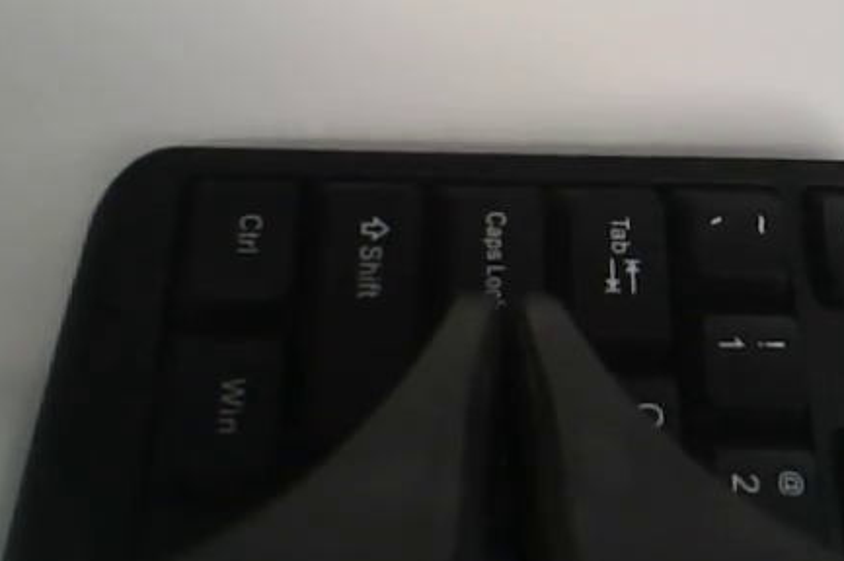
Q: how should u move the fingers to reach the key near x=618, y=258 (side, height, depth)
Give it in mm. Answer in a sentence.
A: I'd say 18 mm to the right, 6 mm up and 31 mm forward.
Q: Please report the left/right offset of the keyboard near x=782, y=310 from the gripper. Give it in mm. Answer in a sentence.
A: It comes to 43 mm to the right.
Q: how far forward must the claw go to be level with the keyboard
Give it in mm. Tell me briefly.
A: 28 mm more.
